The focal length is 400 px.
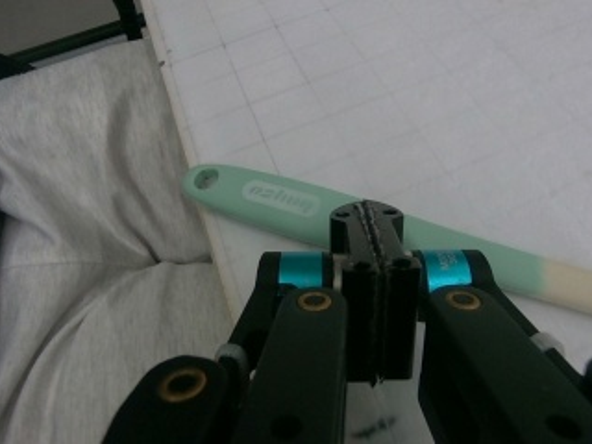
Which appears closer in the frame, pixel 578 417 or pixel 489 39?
pixel 578 417

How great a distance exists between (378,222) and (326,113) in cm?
7.8

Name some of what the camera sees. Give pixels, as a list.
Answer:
- spatula [489, 261]

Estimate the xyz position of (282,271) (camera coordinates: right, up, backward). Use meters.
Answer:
(-0.003, -0.011, -0.087)

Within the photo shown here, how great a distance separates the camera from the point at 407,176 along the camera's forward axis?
141 millimetres

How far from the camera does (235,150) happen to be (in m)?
0.157

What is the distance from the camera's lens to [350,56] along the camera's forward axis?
0.171 metres

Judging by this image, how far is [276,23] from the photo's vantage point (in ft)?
0.618

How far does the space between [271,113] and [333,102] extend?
1.00 inches

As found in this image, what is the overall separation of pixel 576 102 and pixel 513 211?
5.7 centimetres

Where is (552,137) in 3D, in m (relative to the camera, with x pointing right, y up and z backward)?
(0.094, 0.031, -0.140)

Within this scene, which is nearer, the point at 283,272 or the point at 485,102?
the point at 283,272

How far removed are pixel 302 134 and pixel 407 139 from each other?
0.040 meters

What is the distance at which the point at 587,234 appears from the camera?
123 millimetres

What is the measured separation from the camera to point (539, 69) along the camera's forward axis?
0.509 ft

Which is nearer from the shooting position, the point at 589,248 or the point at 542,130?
the point at 589,248

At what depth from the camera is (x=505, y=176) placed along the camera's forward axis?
13.6 centimetres

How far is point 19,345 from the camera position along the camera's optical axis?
0.228m
